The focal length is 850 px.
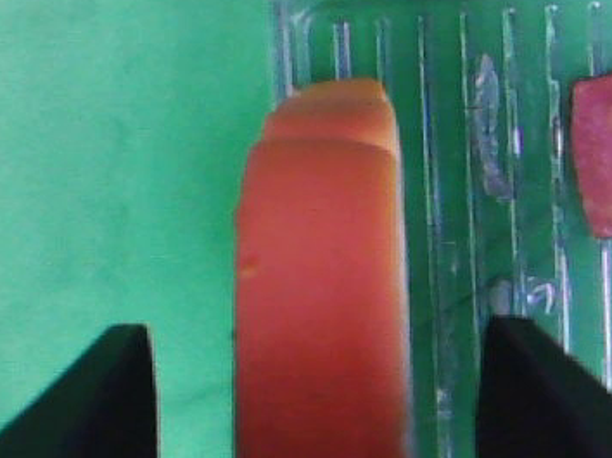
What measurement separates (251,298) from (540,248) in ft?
0.49

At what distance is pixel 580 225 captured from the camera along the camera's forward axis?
0.745ft

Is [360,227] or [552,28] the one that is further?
[552,28]

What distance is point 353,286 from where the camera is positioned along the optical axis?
0.10 m

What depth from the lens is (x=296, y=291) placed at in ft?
0.31

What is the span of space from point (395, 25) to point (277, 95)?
0.04m

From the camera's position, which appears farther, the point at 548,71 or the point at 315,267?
the point at 548,71

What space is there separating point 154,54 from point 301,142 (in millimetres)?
125

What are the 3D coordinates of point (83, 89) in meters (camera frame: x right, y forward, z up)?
(-0.058, 0.220, 0.036)

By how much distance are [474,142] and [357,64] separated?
1.47 inches

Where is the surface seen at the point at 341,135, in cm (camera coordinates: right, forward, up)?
(0.4, 10.7, 1.2)

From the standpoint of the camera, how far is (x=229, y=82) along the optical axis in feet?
0.72

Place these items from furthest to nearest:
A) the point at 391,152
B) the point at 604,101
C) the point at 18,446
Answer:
the point at 604,101 → the point at 391,152 → the point at 18,446

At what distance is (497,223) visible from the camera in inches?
8.94

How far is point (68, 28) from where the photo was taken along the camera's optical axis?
217 millimetres

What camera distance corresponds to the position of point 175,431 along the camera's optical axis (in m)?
0.23

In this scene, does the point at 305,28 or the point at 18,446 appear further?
the point at 305,28

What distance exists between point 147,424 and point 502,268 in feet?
0.44

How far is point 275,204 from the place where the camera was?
9.9 cm

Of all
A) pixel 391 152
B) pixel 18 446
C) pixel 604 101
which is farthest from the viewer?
pixel 604 101

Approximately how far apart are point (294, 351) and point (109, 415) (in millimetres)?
22

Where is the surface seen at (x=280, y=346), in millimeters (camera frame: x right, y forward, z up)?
(-3, 94, -13)

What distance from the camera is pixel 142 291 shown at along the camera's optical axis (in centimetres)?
22.8
